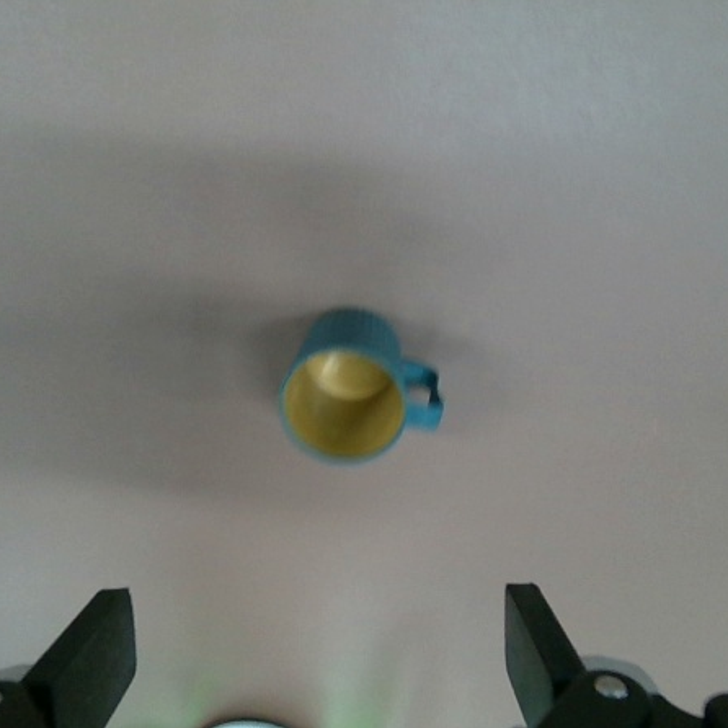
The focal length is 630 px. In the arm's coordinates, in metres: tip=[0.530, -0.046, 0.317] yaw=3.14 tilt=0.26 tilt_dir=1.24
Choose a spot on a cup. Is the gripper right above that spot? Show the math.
Cup: pixel (351, 395)
Going straight down, the gripper lands at: (379, 293)
Error right in the picture ≈ -0.021 m
Error up in the picture ≈ -0.081 m
Picture right, in the arm's axes = (cos(yaw), sin(yaw)) = (cos(3.14), sin(3.14)) = (-1.000, 0.002)
Picture up, in the arm's axes = (-sin(yaw), cos(yaw)) = (-0.002, -1.000)
Move = error right × picture right + error up × picture up = -0.021 × (-1.000, 0.002) + (-0.081) × (-0.002, -1.000) = (0.021, 0.081) m
Goal = tip + move = (0.530, -0.046) + (0.021, 0.081) = (0.551, 0.035) m
Distance to move = √(0.021² + 0.081²) = 0.084 m
Lined up (within 0.02 m)? 0.084 ≥ 0.02, so no
